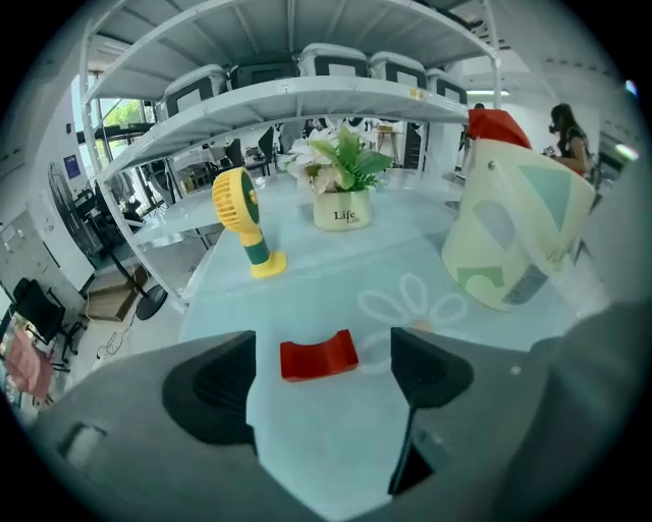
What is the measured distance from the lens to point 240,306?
0.602 feet

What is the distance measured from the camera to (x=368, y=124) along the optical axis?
2.984 m

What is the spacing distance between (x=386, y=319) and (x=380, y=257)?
10.8cm

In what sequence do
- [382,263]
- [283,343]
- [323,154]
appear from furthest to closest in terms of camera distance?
[382,263] → [323,154] → [283,343]

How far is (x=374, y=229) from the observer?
11.98 inches

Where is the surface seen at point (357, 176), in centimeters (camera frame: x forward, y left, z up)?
(23.6, -5.4, 13.5)

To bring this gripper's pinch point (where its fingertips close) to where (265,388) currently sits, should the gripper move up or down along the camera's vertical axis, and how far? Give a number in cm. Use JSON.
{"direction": "down", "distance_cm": 6.7}

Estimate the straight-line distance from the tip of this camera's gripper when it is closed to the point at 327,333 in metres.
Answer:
0.051

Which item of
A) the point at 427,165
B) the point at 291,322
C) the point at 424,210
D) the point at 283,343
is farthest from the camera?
the point at 427,165

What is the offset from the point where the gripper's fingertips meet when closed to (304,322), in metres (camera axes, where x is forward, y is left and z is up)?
(0.054, 0.031, -0.020)

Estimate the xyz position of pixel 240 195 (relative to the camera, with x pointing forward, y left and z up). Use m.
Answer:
(0.140, 0.086, 0.064)

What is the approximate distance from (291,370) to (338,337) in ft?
0.153

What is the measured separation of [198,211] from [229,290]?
2.127 ft

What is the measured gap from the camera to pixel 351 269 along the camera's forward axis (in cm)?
22.3

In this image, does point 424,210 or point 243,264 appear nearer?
point 243,264

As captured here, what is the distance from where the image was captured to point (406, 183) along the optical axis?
2.270 feet

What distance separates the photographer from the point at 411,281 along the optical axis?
0.195 meters

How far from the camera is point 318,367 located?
0.375 ft

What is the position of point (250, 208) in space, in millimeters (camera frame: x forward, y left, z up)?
(162, 86, 56)

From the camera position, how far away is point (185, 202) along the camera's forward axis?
0.803m

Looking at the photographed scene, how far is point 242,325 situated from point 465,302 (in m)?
0.284

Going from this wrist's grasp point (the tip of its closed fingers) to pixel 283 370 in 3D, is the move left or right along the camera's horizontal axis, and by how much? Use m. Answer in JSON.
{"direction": "left", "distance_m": 0.040}

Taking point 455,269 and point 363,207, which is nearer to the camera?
point 455,269

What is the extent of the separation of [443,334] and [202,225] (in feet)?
2.559

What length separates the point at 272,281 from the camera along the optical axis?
8.46 inches

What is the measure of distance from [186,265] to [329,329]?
6.012ft
